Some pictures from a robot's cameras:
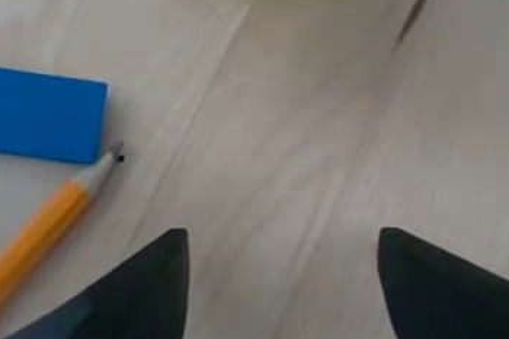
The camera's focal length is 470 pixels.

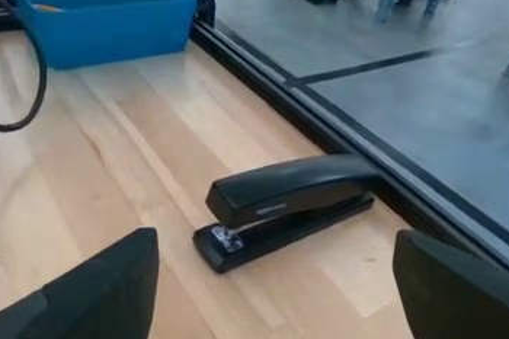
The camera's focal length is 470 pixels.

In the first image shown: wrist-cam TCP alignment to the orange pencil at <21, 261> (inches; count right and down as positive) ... [-2.4, +0.1]
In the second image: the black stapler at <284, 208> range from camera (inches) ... 12.9
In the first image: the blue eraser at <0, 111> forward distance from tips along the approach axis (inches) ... 0.6
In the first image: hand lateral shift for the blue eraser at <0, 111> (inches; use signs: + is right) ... -2.7
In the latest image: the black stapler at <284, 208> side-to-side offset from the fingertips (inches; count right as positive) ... +0.8
